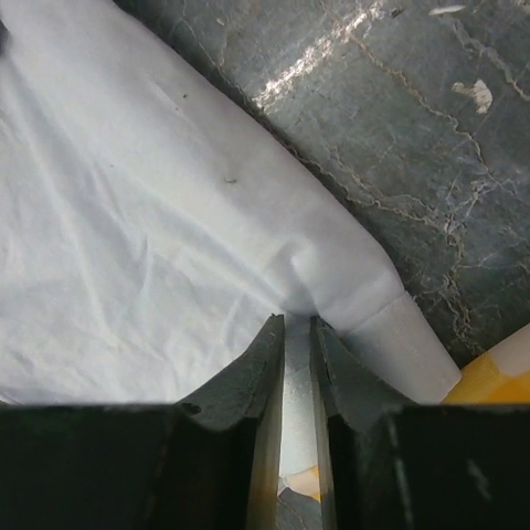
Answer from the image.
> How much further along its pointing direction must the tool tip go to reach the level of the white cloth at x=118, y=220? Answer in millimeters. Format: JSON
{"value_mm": 37}
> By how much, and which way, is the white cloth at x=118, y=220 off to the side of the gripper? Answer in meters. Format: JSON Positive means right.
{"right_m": -0.067}
